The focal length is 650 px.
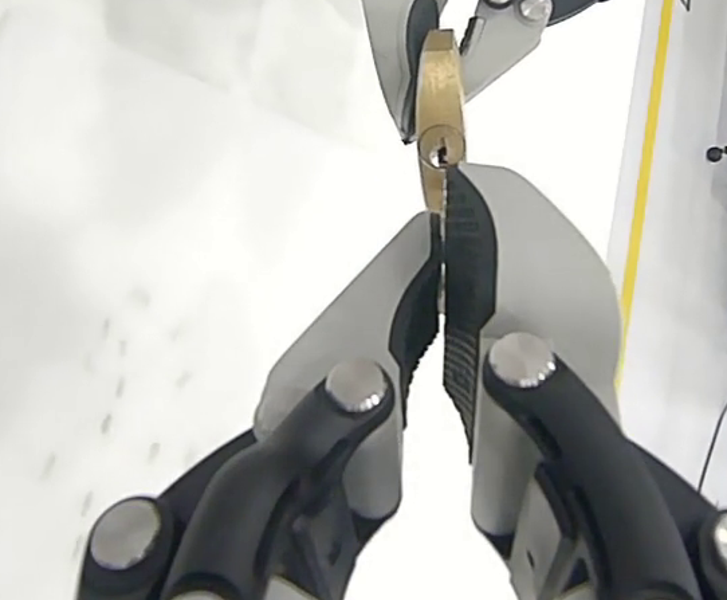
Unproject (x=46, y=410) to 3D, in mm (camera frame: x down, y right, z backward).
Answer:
(40, -118, -250)

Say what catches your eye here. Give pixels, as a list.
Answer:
- brass key (432, 187)
- padlock (437, 95)

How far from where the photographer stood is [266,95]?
299 mm

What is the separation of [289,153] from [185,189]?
0.057m

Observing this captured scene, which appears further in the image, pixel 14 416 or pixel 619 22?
pixel 619 22

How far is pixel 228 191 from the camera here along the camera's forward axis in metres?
0.291

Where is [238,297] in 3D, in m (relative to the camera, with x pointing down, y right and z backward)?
(-0.003, -0.055, -0.298)

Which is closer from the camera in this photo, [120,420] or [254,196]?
[120,420]

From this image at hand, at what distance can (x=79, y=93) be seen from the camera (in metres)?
0.244

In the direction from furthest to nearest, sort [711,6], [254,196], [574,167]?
1. [711,6]
2. [574,167]
3. [254,196]

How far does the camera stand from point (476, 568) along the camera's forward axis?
1.442ft

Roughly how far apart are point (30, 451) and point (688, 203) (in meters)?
2.770

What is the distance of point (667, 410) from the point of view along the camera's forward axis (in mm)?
2477

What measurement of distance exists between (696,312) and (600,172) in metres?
2.469

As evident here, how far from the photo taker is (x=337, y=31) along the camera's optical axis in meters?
0.321

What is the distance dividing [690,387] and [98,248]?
2.836 meters

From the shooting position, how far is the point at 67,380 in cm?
25.4

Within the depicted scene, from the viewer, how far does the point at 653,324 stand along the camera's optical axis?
235.7 cm
